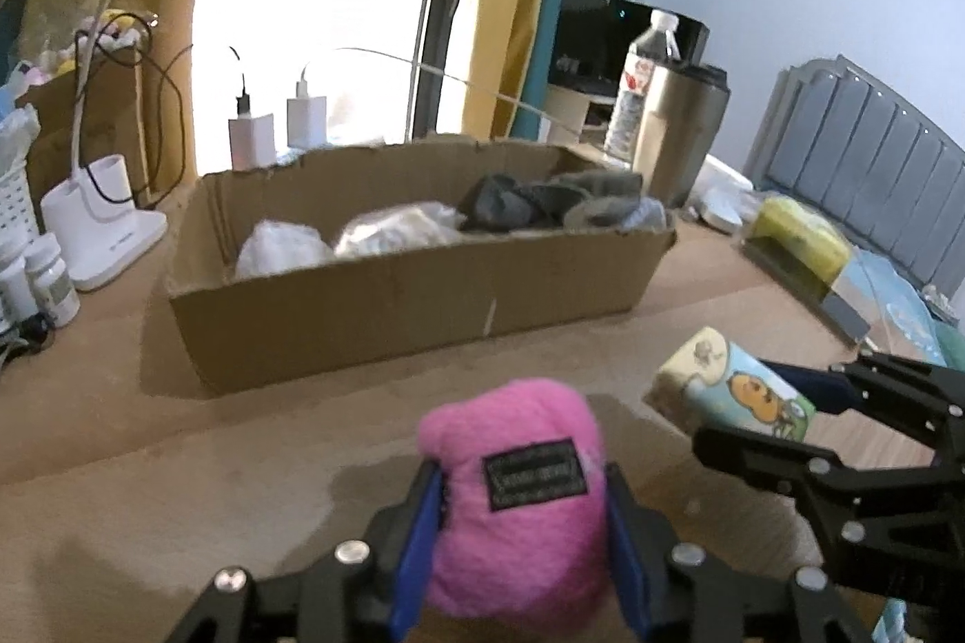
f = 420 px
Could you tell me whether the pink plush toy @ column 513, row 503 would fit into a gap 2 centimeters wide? no
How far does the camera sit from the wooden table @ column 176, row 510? around 12.2 centimeters
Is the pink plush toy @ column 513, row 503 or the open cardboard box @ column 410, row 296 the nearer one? the pink plush toy
